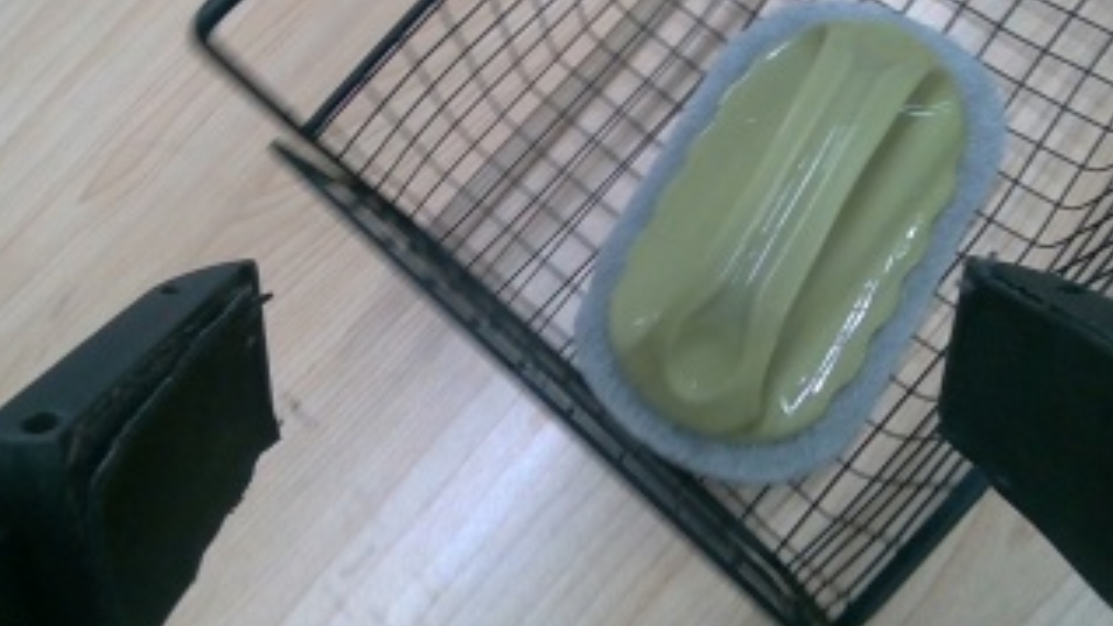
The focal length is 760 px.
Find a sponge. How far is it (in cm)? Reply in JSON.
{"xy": [782, 246], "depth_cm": 16.8}
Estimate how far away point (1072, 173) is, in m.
0.206
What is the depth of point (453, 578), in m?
0.214
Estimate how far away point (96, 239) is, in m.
0.271
